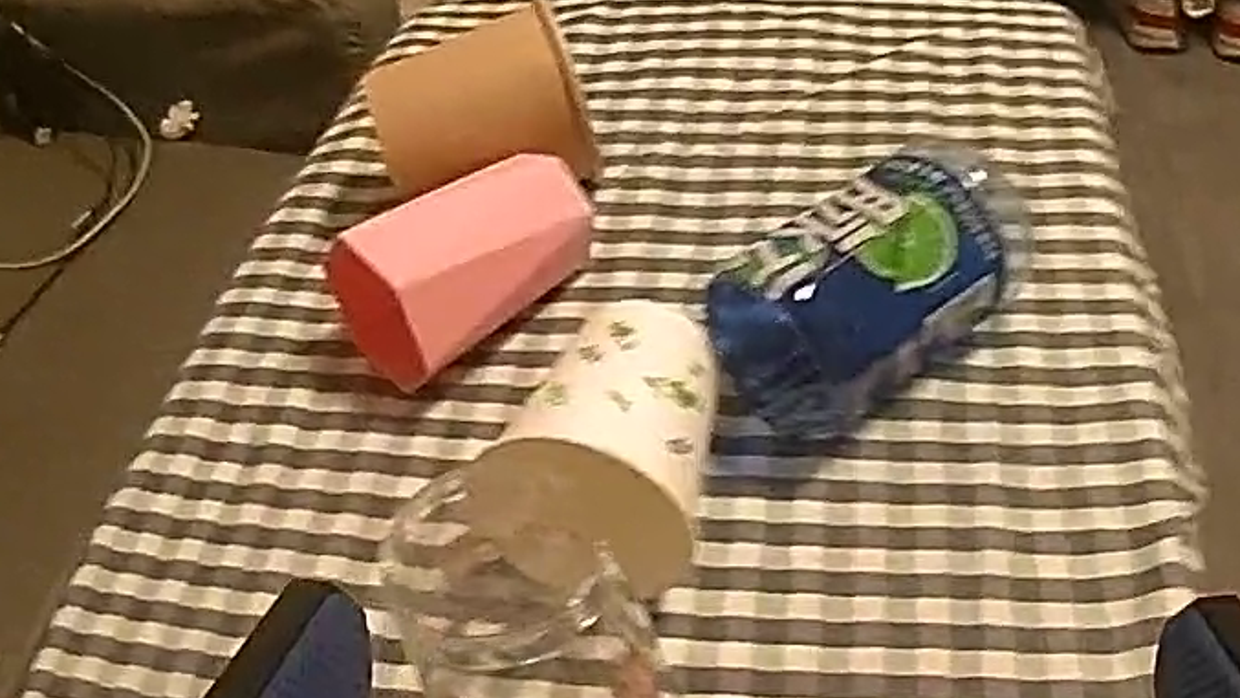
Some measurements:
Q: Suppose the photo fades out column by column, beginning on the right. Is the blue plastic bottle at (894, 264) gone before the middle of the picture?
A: yes
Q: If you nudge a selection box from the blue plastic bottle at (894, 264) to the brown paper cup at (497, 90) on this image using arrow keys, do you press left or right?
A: left
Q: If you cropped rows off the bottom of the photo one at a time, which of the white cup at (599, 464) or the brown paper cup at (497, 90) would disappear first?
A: the white cup
